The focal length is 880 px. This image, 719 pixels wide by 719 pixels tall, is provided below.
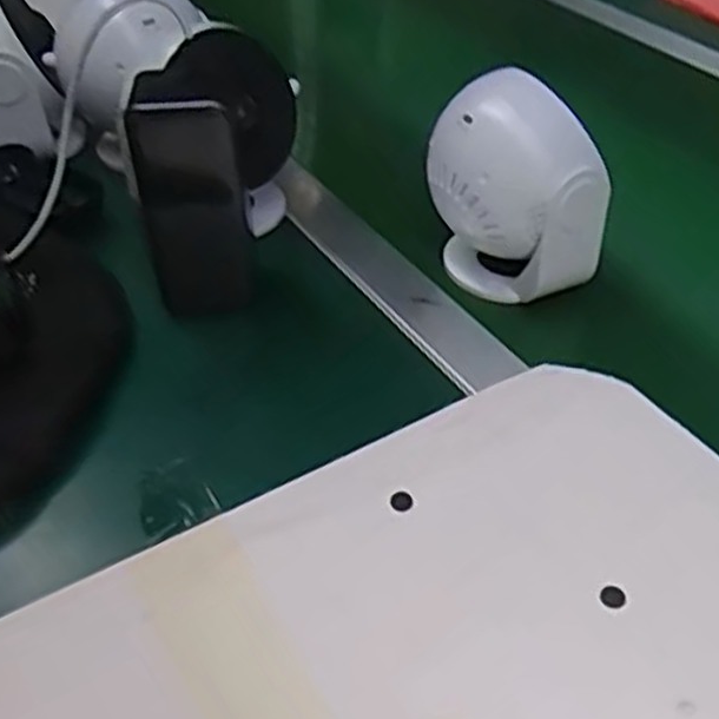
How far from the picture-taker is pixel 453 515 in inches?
15.61

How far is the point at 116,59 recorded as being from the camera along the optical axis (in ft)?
1.907

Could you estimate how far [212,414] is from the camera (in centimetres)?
46.8

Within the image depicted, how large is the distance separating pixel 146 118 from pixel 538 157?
20.4 centimetres

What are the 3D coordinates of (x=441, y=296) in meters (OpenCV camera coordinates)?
(0.049, -0.037, 0.523)

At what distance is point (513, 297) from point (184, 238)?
19.5 centimetres

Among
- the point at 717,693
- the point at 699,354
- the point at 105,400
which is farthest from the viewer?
the point at 699,354

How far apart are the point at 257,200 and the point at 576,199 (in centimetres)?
22.7

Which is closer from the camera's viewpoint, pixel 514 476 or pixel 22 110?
pixel 514 476

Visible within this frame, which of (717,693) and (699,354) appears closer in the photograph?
(717,693)

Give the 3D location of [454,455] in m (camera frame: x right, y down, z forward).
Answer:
(0.046, 0.046, 0.422)

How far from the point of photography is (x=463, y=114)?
1.602 feet

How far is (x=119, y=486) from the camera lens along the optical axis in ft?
1.366

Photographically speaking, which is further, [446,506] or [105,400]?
[105,400]

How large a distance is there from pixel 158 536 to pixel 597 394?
0.752 feet

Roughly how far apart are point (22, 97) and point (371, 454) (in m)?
0.387

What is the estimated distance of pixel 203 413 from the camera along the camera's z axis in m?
0.467

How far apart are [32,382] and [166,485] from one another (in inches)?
3.94

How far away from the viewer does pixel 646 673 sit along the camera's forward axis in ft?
1.109

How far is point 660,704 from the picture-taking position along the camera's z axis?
1.073 ft

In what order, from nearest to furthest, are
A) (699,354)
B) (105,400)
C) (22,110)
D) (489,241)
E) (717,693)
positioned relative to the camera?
(717,693), (105,400), (489,241), (22,110), (699,354)

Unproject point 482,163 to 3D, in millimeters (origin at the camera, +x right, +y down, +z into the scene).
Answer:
(68, -107, 482)

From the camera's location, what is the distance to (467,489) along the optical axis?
405 millimetres
